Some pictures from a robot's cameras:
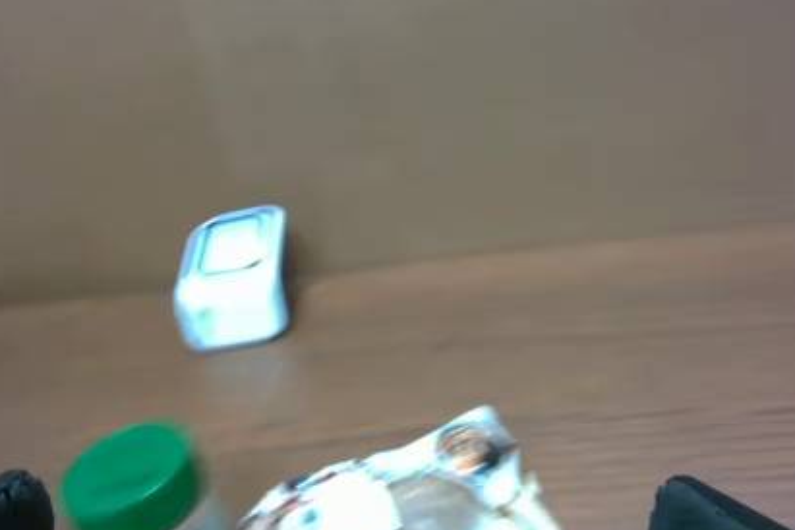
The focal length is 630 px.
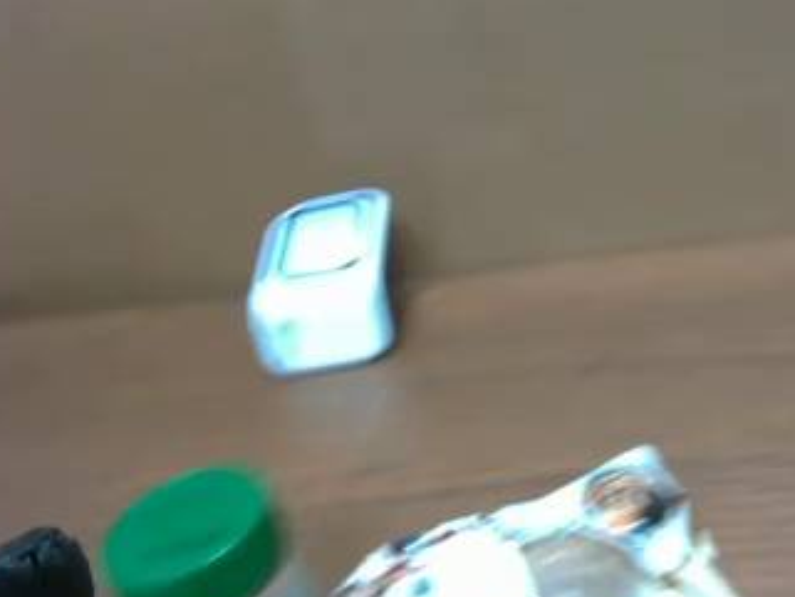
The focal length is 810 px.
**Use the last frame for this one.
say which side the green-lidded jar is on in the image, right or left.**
Left

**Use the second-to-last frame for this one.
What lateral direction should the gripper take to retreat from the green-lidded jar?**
Right

